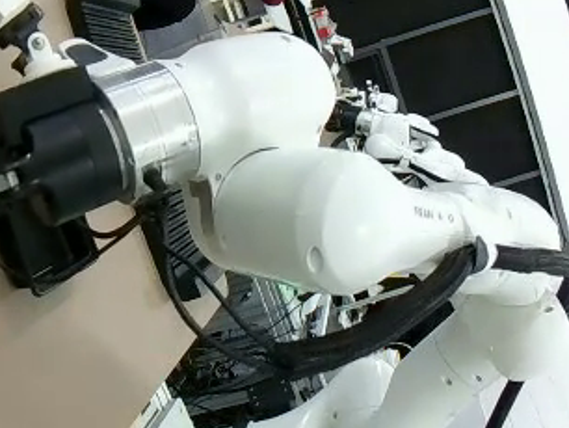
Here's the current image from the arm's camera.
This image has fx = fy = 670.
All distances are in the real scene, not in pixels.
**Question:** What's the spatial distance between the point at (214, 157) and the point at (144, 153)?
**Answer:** About 6 centimetres.

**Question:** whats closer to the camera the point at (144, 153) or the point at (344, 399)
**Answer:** The point at (144, 153).

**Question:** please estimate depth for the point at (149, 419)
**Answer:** About 102 centimetres.

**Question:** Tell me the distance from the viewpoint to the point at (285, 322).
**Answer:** About 212 centimetres.

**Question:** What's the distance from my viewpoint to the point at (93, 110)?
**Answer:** About 40 centimetres.

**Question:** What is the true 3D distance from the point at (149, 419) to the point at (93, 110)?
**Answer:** About 74 centimetres.

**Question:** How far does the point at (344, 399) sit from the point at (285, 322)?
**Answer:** About 118 centimetres.

